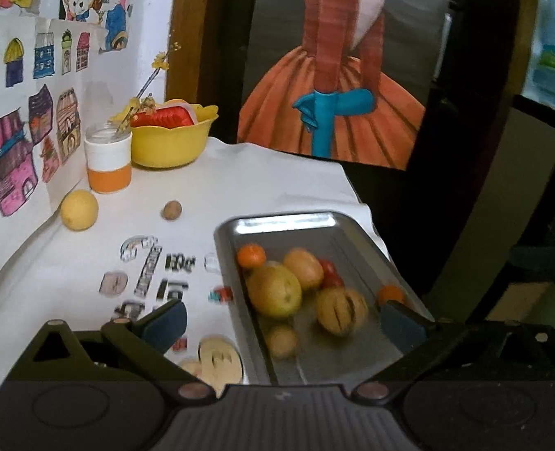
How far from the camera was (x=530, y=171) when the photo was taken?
23.17 inches

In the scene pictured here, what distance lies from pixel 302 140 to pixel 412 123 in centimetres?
39.0

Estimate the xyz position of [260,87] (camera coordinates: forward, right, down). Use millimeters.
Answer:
(858, -52, -419)

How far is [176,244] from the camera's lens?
1.272 feet

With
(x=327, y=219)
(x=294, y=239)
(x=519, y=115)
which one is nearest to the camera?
(x=294, y=239)

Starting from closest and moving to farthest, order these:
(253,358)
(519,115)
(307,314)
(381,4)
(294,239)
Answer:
(253,358) < (307,314) < (294,239) < (519,115) < (381,4)

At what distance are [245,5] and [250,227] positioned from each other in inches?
27.53

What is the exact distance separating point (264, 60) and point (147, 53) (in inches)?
14.15

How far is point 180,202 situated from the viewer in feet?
1.562

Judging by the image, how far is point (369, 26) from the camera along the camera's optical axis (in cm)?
75.0

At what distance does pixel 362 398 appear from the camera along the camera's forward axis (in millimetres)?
56

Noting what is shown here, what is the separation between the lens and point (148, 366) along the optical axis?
0.069 m

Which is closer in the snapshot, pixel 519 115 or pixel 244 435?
pixel 244 435

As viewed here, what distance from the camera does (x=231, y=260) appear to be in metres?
0.364

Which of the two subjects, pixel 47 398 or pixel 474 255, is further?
pixel 474 255

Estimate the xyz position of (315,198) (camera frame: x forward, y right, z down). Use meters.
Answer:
(0.555, 0.069, -0.050)

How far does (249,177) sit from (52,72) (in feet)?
1.329

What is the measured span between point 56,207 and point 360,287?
42.6 centimetres

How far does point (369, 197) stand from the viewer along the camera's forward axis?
1.090 meters

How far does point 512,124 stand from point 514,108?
0.049m

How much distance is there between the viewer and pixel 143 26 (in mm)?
544

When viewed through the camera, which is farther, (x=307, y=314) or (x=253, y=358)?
(x=307, y=314)

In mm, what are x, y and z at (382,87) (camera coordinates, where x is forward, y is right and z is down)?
(862, 335, -442)
